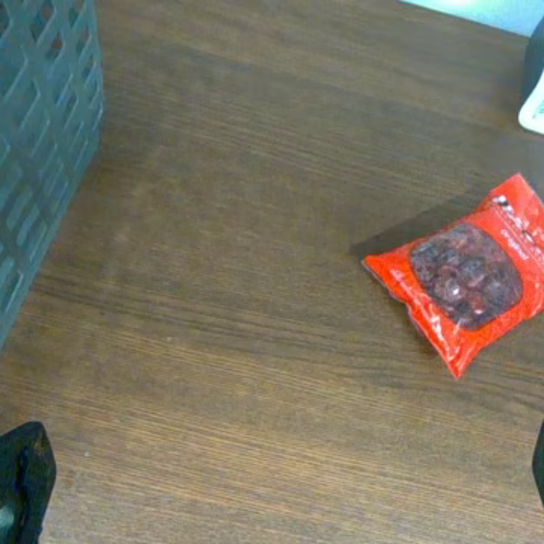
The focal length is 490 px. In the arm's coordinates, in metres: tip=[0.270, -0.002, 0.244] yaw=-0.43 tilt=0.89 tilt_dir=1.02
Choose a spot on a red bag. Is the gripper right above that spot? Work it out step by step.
Red bag: pixel (475, 277)
Going straight down, the gripper lands at: (237, 481)
Gap right in the image ~ 0.174 m
Gap up in the image ~ 0.147 m
Image right, in the arm's axes = (cos(yaw), sin(yaw)) = (cos(-0.43), sin(-0.43)) = (0.909, -0.417)
Image up, in the arm's axes = (-sin(yaw), cos(yaw)) = (0.417, 0.909)
Move = gap right * image right + gap up * image up = 0.174 * (0.909, -0.417) + 0.147 * (0.417, 0.909) = (0.219, 0.061) m
Goal = tip + move = (0.270, -0.002) + (0.219, 0.061) = (0.489, 0.059) m
Distance to move = sqrt(0.219**2 + 0.061**2) = 0.227 m
Lined up (within 0.02 m)? 0.227 >= 0.02, so no
